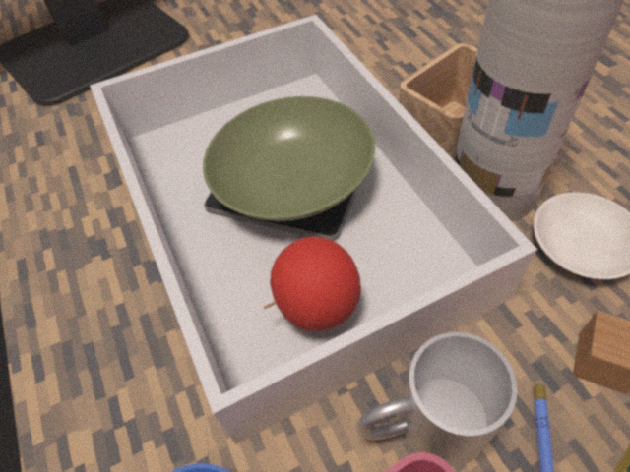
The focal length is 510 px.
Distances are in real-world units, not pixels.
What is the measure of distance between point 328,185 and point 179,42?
344mm

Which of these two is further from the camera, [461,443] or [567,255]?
[567,255]

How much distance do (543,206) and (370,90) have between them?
0.20 meters

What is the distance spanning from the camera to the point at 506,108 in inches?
15.11

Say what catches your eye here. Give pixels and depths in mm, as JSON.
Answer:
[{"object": "cube", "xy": [613, 352], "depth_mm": 362}, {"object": "bowl", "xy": [590, 235], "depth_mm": 467}, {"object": "mug", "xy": [452, 395], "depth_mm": 388}]

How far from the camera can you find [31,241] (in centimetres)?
51.3

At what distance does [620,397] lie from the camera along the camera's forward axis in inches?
15.01

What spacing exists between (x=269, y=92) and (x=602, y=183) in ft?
1.28

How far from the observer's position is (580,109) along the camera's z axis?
0.58 m

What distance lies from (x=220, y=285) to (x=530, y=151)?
29.1 cm

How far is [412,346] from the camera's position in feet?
1.34

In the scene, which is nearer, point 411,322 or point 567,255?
point 411,322

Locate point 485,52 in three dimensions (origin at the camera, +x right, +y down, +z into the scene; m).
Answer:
(0.128, -0.137, 0.374)

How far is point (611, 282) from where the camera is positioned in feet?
1.45

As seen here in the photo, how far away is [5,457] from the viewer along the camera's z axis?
4.252 feet

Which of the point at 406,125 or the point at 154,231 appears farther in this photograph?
the point at 406,125

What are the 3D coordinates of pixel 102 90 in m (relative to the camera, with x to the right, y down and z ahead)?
(-0.219, -0.150, 0.535)

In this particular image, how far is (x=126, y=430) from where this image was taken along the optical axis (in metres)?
0.40
